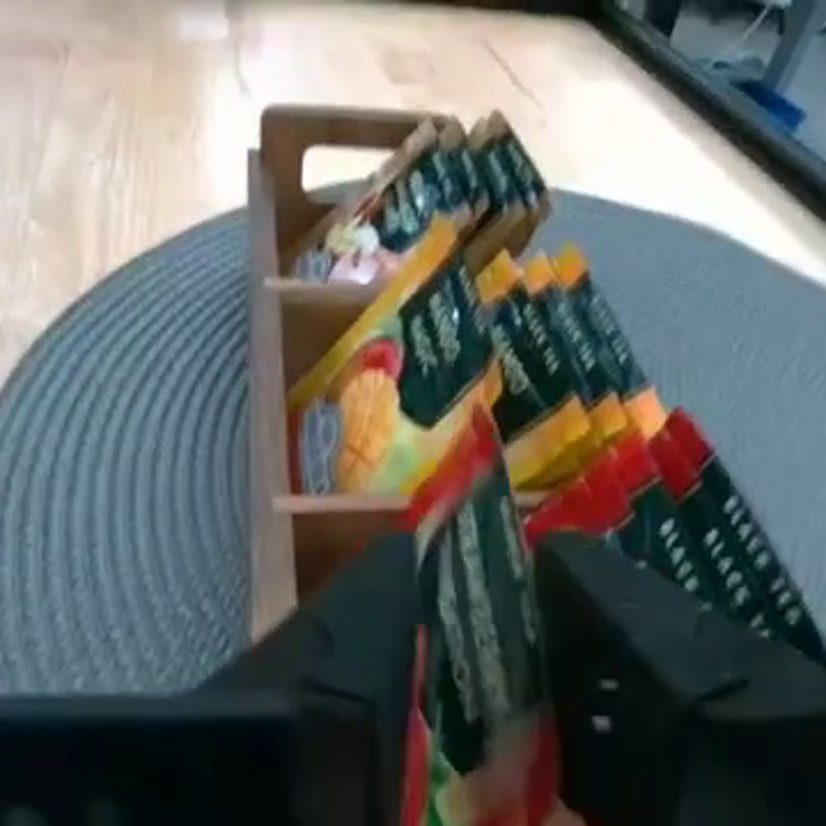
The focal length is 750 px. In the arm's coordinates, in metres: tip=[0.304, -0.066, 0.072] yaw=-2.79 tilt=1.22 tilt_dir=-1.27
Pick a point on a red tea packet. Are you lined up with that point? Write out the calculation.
Red tea packet: at (473, 583)
Going straight down, the gripper lands at: (478, 545)
Gap right in the image ≈ -0.002 m
Gap up in the image ≈ -0.008 m
Image right, in the arm's axes = (cos(yaw), sin(yaw)) = (cos(-2.79), sin(-2.79)) = (-0.939, -0.344)
Image up, in the arm's axes = (-sin(yaw), cos(yaw)) = (0.344, -0.939)
Move = gap right * image right + gap up * image up = -0.002 * (-0.939, -0.344) + (-0.008) * (0.344, -0.939) = (-0.001, 0.008) m
Target = tip + move = (0.304, -0.066) + (-0.001, 0.008) = (0.303, -0.058) m
Length of the move = sqrt((-0.001)^2 + 0.008^2) = 0.008 m
Lined up (within 0.02 m)? 0.008 < 0.02, so yes
